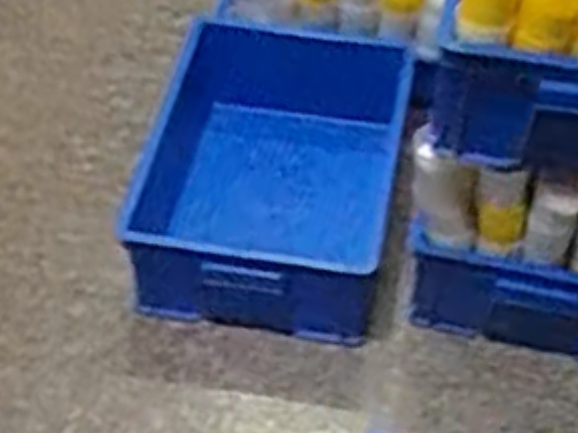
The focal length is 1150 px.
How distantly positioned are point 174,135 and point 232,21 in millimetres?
201

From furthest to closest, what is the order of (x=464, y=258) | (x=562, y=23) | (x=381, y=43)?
(x=381, y=43)
(x=464, y=258)
(x=562, y=23)

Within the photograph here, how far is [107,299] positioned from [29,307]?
103 mm

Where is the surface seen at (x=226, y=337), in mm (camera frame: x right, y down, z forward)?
(-83, 160, 1518)

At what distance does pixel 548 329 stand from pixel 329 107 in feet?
1.507

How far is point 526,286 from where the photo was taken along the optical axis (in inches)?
57.10

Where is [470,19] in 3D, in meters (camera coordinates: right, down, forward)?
(0.193, -0.209, 1.235)

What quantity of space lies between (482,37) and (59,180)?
72.4cm

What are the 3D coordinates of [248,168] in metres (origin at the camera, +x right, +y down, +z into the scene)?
(-0.059, -0.071, 1.703)

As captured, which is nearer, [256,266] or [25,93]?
[256,266]

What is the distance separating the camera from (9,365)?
1.478m

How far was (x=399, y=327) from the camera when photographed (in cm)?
152.9

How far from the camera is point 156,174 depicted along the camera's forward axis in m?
1.731

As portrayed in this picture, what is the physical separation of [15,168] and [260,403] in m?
0.546

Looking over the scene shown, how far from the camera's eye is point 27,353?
1488 mm

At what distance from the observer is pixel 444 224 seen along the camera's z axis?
1460 millimetres

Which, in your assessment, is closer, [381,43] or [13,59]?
[381,43]

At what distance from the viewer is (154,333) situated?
5.024 feet

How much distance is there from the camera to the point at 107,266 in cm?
156.0

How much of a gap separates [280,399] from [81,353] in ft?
0.871

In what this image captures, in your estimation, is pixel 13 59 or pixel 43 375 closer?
pixel 43 375

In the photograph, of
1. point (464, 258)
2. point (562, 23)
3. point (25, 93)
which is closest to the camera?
point (562, 23)

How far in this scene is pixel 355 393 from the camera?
1.469 metres
